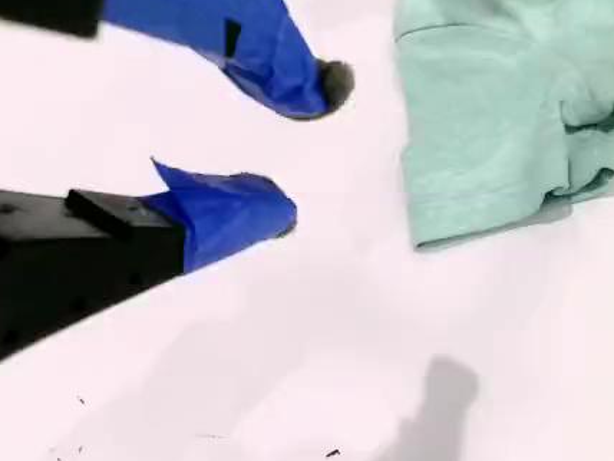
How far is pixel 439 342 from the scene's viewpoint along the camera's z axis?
0.559 ft

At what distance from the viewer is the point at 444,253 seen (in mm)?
178

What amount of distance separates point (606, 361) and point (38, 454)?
235 millimetres

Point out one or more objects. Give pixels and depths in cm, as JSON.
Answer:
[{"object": "sleeve", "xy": [481, 137], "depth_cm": 17.9}]

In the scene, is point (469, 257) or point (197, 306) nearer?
point (469, 257)

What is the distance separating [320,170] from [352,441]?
4.01 inches

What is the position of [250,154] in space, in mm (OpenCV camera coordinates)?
(-23, -34, 253)

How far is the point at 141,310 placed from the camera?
0.264 m

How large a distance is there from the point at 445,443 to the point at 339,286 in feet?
0.205

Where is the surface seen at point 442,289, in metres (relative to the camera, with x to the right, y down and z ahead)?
(0.039, 0.019, 0.175)

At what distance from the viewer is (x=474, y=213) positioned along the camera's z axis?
17.2cm

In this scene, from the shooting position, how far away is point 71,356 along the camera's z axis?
28.5cm

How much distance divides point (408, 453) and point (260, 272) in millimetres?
89

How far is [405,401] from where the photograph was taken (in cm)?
17.2

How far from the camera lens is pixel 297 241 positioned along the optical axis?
0.220 metres

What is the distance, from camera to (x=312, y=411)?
0.191 meters

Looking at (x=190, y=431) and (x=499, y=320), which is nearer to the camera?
(x=499, y=320)
